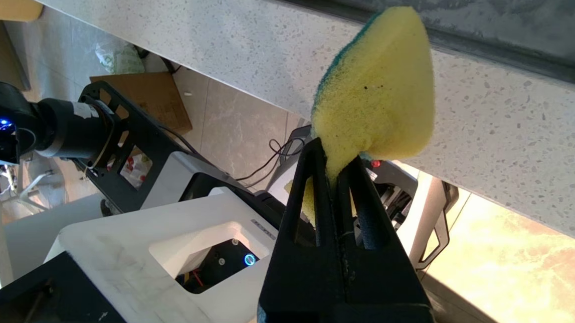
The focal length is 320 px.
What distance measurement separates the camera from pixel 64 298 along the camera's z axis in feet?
0.68

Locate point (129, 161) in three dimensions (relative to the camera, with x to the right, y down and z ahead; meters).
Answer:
(-0.252, 0.000, 0.520)

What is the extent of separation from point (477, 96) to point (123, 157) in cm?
49.7

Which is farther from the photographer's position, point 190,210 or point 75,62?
point 75,62

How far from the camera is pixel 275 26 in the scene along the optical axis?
0.32 meters

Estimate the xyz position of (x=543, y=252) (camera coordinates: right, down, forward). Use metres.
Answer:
(0.819, 0.292, 0.994)

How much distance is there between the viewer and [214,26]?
362mm

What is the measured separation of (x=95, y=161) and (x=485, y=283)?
1225 mm

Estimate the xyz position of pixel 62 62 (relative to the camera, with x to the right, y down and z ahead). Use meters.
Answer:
(-1.444, -0.636, 2.108)

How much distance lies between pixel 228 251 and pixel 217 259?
0.075 ft

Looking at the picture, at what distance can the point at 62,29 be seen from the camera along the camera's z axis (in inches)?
80.14

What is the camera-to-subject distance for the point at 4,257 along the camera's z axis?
3.940 feet

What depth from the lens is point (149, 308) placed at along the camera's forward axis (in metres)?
0.22

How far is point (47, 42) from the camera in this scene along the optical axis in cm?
216.0

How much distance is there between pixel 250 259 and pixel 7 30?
300.7cm

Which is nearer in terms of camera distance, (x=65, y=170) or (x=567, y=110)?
(x=567, y=110)

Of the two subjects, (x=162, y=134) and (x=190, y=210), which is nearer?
(x=190, y=210)

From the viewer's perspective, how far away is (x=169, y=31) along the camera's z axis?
40.3 centimetres

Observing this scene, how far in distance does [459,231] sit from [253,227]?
0.97m

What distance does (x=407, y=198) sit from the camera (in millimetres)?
973

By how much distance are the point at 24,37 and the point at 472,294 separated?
3.08 m

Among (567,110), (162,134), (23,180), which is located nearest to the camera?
(567,110)

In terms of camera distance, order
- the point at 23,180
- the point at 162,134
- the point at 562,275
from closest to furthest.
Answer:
the point at 162,134, the point at 562,275, the point at 23,180
